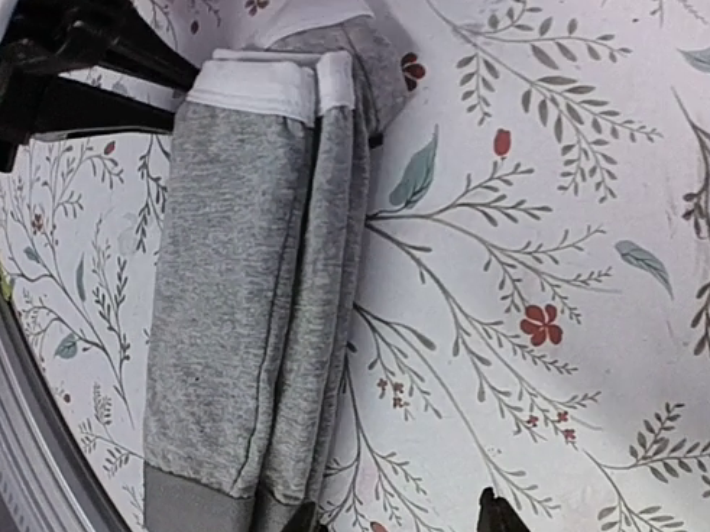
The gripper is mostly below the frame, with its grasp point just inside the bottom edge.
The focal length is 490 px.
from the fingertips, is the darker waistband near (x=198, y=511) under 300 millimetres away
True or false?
true
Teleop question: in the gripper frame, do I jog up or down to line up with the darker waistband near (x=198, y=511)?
down
